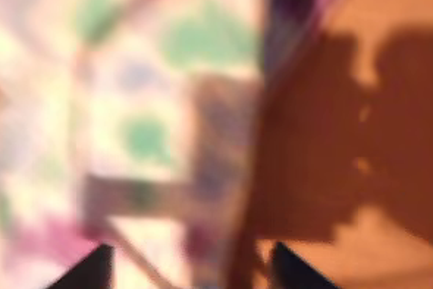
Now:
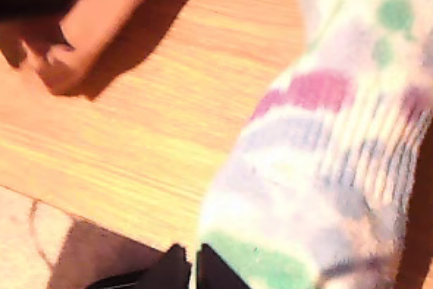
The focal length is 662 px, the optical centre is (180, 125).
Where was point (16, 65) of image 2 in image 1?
out of view
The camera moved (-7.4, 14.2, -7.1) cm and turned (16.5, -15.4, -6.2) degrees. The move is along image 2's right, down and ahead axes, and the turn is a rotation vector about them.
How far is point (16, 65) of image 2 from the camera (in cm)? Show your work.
Match in image 1: out of view, so can't triangulate
Estimated depth ≈ 34.1 cm
